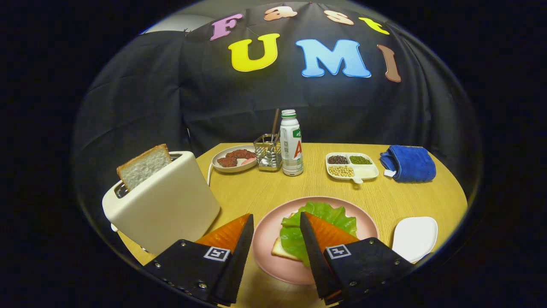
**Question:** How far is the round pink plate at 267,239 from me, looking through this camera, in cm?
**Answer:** 20.2 centimeters

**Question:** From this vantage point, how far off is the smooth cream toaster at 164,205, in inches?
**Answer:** 5.8 inches

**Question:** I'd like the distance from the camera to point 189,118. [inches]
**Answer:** 32.5 inches

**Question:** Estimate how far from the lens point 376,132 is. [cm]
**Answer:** 63.9 centimeters

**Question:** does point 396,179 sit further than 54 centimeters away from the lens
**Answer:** No

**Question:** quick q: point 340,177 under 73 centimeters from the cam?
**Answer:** Yes

